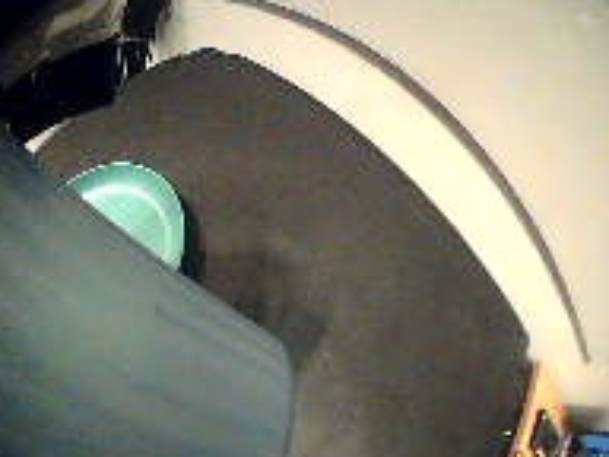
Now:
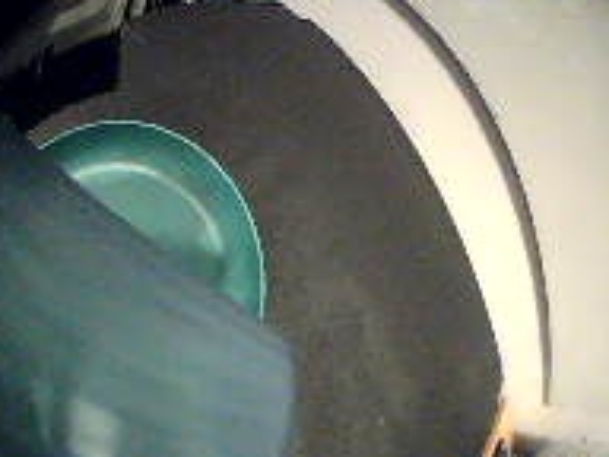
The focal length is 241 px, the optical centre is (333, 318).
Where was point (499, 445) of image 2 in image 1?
[540, 416]
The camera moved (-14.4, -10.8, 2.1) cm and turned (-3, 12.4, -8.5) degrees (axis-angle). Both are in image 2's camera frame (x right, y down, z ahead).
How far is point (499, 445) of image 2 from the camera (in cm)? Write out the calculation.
Same point in image 1: (540, 416)
Lens distortion: too large to triangulate
Estimated depth ≈ 72.7 cm
